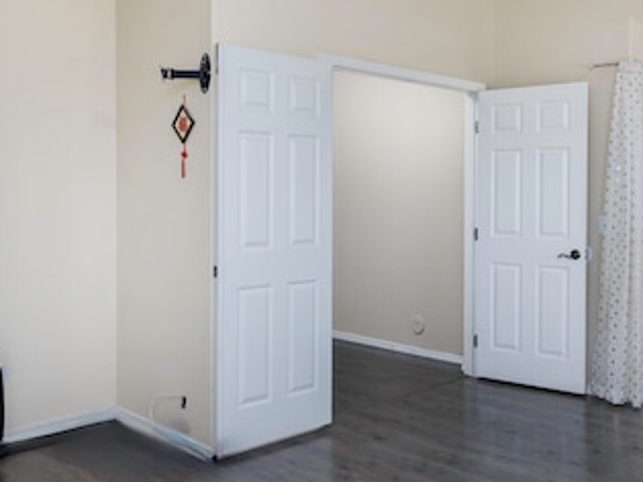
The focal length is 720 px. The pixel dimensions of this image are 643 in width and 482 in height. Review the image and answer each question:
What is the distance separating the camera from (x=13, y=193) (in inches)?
157

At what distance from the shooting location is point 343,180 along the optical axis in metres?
6.61

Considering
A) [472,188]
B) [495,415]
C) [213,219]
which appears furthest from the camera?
[472,188]

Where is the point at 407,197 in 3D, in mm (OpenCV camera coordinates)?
(735, -384, 6119)

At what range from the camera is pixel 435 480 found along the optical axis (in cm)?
352

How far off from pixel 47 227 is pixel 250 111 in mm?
1396

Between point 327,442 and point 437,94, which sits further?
point 437,94

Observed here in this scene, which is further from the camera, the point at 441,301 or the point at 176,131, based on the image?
the point at 441,301

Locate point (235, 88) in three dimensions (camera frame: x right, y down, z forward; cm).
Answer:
(-45, -80, 370)

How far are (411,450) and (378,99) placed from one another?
3330mm

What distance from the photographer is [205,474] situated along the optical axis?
3.62m

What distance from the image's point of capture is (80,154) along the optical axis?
4.27m

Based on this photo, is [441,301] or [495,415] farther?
[441,301]

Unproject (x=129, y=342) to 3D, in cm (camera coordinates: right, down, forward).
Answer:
(-116, 60, 441)

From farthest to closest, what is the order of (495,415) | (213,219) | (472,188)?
1. (472,188)
2. (495,415)
3. (213,219)

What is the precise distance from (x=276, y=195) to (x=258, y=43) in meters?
0.84

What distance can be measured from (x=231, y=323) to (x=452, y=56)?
8.49 feet

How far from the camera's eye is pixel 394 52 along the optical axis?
4634 mm

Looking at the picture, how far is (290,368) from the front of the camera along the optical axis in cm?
410

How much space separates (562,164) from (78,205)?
3172 millimetres

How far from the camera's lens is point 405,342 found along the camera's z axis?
618 centimetres

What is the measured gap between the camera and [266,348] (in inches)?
157

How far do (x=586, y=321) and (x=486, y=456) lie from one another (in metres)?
1.57
